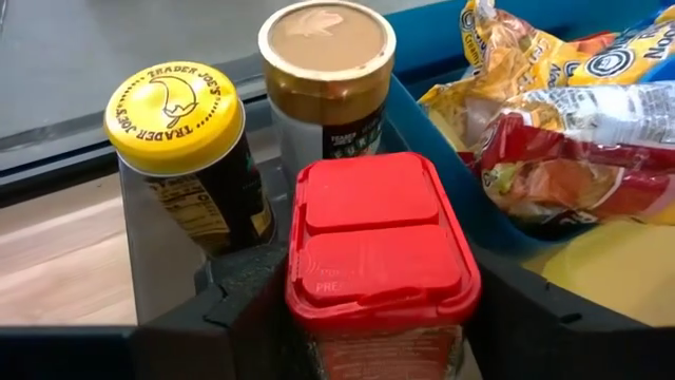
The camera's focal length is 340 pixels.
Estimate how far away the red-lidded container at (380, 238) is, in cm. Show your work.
Real size ≈ 4.5 cm
Opposite edges: (288, 265), (477, 265)
Size in pixels = 477 - 288 = 189 px
Depth = focal length × real size / size in pixels = 340 × 4.5 / 189 = 8.1 cm
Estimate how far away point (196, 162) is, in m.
0.12
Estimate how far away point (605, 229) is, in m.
0.22
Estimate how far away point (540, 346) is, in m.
0.06
